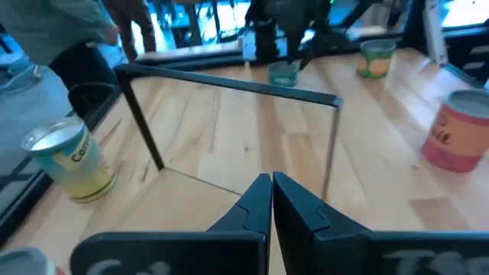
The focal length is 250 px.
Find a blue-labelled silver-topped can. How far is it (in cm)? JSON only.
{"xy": [59, 144], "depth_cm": 28.8}
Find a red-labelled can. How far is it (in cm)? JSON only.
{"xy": [455, 145], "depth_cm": 29.6}
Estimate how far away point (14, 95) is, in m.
2.722
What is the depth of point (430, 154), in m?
0.330
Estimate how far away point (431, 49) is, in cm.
55.6
